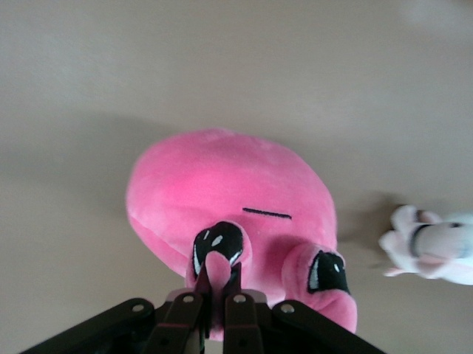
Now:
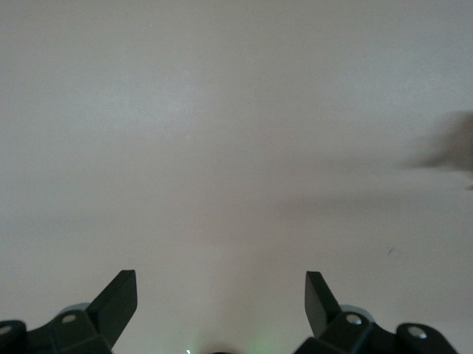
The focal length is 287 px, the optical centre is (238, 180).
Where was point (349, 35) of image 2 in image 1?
[290, 81]
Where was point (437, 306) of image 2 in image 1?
out of view
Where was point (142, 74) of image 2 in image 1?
out of view
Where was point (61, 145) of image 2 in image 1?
out of view
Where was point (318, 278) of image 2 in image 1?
on the gripper
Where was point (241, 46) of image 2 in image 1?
[153, 55]
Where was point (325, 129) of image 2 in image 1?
hidden
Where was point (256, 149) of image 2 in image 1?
hidden
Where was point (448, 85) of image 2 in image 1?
[375, 163]
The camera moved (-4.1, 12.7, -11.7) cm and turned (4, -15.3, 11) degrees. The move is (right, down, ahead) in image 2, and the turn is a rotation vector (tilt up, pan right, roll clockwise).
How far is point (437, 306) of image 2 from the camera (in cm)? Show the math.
In image 1: out of view, so can't triangulate
Depth by eye ≈ 62.4 cm
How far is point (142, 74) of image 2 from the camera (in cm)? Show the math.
In image 1: out of view, so can't triangulate
Depth by eye ≈ 55.7 cm
